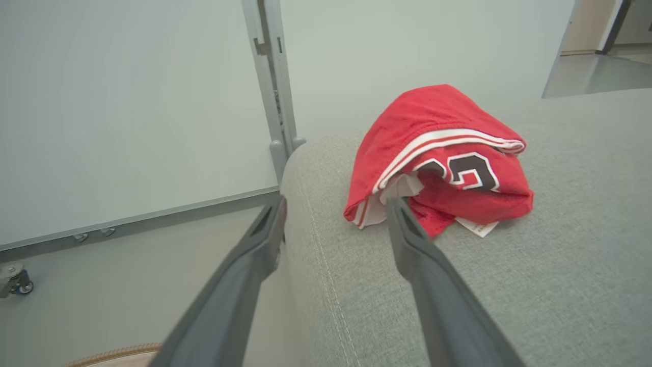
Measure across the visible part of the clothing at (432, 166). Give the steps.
Actual size ~ 14.0 cm
Edge pixels: (420, 88), (442, 230)
Size in pixels = sqrt((442 - 420)**2 + (230 - 88)**2) = 144 px
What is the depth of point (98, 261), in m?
0.713
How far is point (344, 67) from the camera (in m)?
0.690
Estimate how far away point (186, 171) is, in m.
0.725
